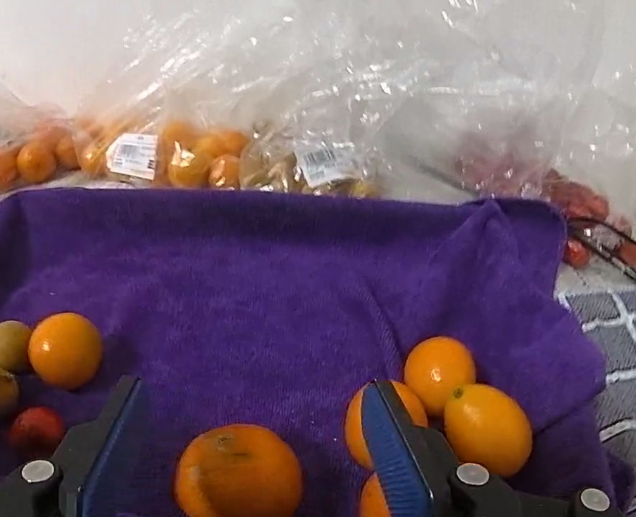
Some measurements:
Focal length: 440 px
which is deeper the surface at (11,390) or the surface at (306,281)
the surface at (306,281)
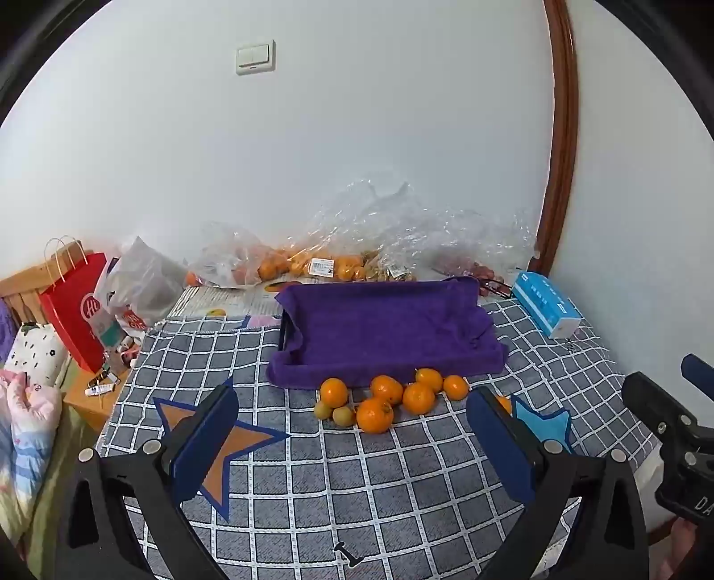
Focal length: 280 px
which is deeper the surface at (351,168) or the surface at (384,319)
the surface at (351,168)
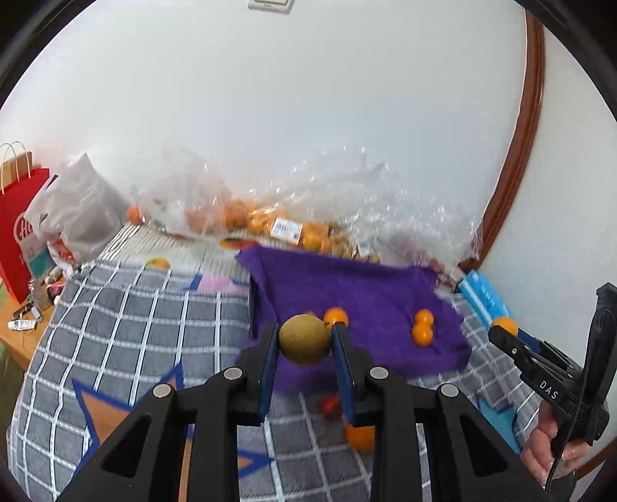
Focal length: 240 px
which is deeper the surface at (499,223) or the surface at (256,381)
the surface at (499,223)
